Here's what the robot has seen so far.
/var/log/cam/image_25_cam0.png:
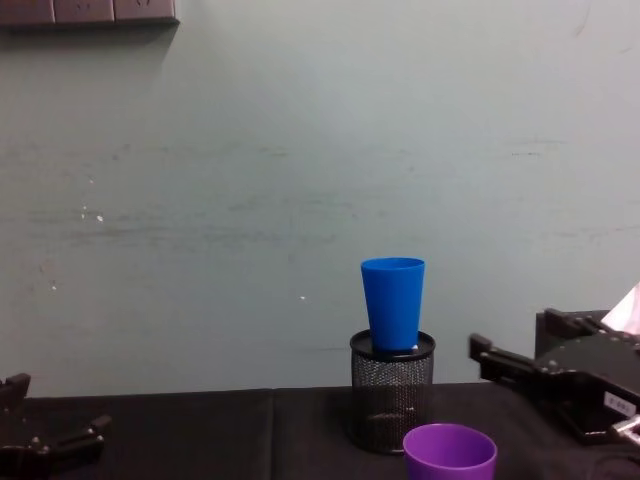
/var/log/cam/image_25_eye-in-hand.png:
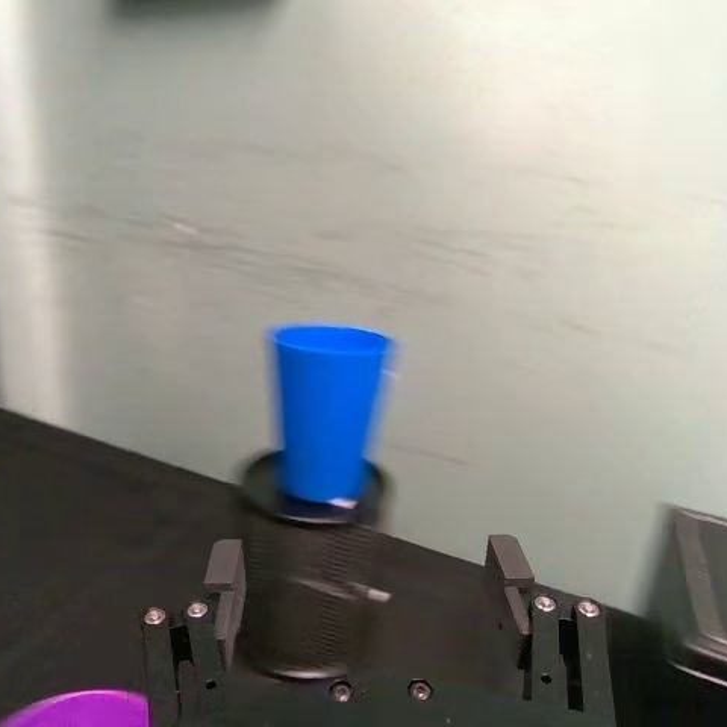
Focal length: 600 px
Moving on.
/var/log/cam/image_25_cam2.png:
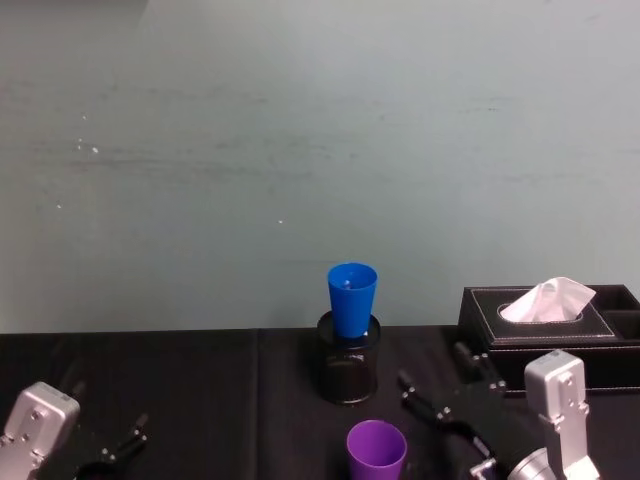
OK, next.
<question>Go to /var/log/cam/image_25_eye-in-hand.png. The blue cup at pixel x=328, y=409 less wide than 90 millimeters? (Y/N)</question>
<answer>Y</answer>
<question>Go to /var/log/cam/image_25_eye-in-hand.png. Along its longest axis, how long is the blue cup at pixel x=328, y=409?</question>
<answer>about 97 millimeters</answer>
